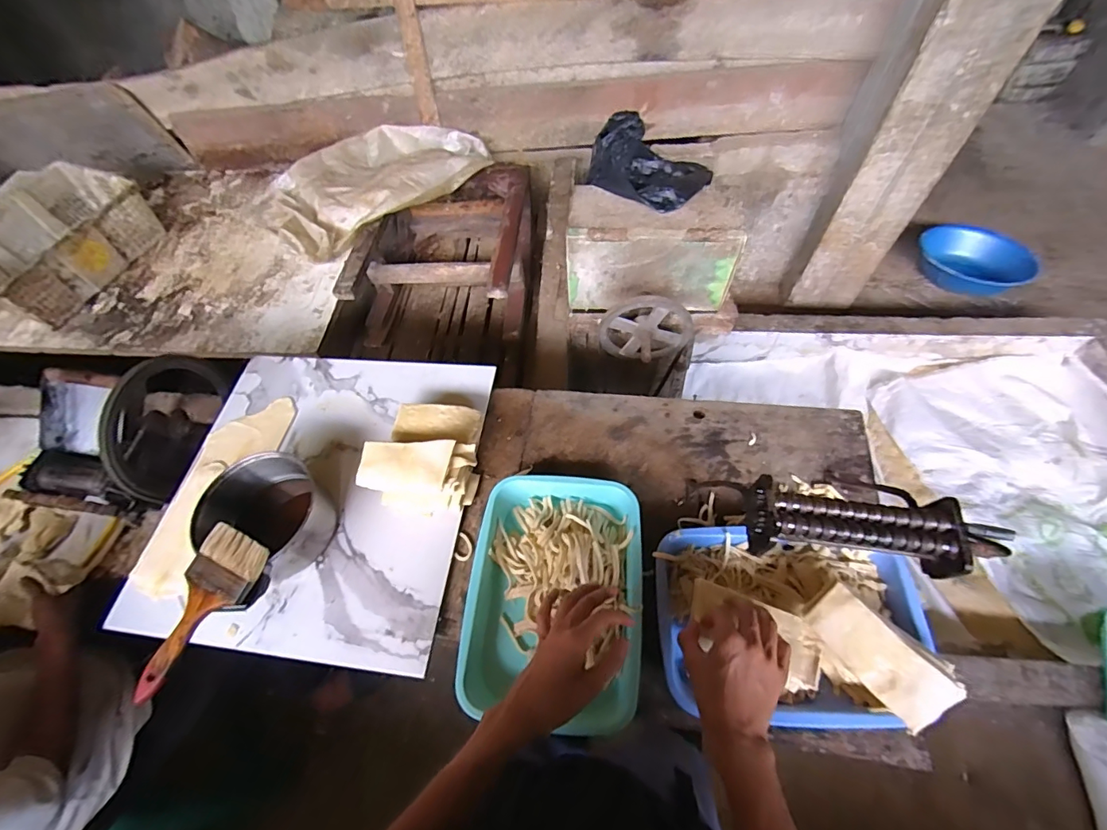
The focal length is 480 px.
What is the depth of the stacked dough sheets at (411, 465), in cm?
72.2
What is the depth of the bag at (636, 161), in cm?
95.0
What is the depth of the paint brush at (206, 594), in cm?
58.0
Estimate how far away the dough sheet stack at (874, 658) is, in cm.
51.6
